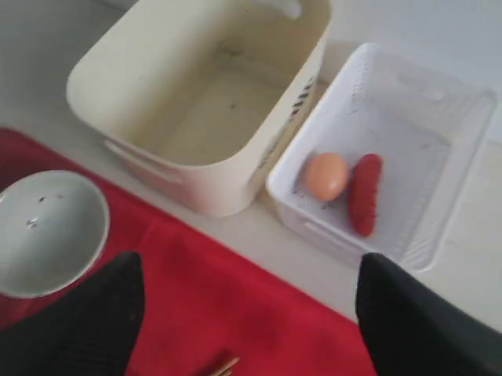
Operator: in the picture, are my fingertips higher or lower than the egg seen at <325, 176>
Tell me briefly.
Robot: In the picture, the fingertips appear lower than the egg seen at <325, 176>.
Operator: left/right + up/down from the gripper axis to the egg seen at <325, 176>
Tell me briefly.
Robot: The gripper should go 8.0 cm right and 6.8 cm down.
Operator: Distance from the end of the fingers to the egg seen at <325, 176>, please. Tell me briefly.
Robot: My estimate: 28.8 cm.
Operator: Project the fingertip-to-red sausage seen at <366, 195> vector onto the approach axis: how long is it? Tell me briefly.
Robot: 26.0 cm more.
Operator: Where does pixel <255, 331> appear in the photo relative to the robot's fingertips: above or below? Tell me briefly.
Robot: Pixel <255, 331> appears below the robot's fingertips in the photo.
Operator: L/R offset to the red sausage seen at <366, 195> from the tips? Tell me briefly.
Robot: 12.1 cm right, roughly.
